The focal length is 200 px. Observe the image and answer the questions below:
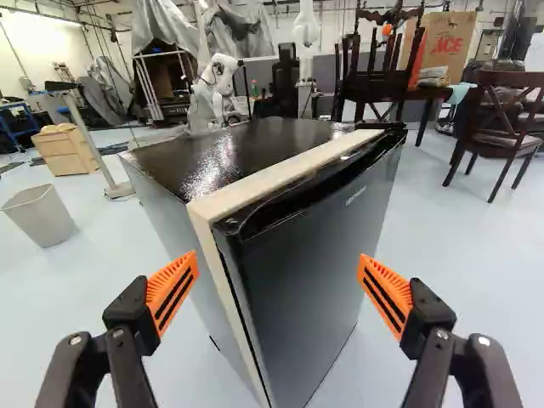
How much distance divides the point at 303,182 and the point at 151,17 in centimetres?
570.6

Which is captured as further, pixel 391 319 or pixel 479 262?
pixel 479 262

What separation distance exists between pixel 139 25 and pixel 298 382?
5.829 meters

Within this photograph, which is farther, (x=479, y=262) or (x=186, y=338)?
(x=479, y=262)

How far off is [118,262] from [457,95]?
3.018 meters

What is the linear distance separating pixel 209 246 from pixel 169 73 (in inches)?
238.18

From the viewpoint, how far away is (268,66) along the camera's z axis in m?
2.988

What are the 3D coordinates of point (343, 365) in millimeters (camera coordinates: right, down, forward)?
(231, 559, 735)

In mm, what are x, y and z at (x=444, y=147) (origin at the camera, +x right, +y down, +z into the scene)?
(2207, -875, 2709)

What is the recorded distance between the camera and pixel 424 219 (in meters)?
1.448

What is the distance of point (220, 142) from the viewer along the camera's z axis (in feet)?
1.457

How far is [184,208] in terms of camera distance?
0.771 feet

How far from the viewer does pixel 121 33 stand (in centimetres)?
625.8

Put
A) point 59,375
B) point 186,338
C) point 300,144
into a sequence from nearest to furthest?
point 59,375 → point 300,144 → point 186,338

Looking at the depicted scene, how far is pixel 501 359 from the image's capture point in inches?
3.47

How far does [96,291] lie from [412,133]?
4302 mm

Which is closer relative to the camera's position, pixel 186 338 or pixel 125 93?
pixel 186 338

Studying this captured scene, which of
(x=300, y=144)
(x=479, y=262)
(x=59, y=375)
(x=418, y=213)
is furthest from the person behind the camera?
(x=418, y=213)

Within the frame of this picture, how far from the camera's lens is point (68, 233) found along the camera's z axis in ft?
4.864

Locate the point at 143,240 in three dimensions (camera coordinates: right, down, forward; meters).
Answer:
(-0.968, 0.203, 1.422)

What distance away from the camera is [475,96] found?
152.6 cm

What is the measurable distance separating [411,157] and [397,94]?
965 millimetres

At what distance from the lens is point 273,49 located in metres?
3.344
